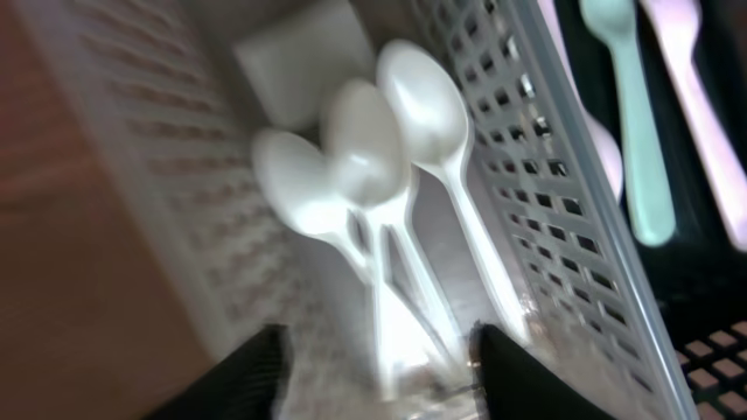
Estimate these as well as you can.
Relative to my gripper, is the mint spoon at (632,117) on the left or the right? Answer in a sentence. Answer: The mint spoon at (632,117) is positioned to the gripper's right.
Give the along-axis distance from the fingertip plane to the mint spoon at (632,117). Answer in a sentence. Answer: Only counting the approach direction, the mint spoon at (632,117) is forward of the fingertip plane by 0.116 m.
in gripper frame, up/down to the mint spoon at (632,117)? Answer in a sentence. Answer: The up/down move of the end effector in its own frame that lines it up with the mint spoon at (632,117) is 0.032 m up.
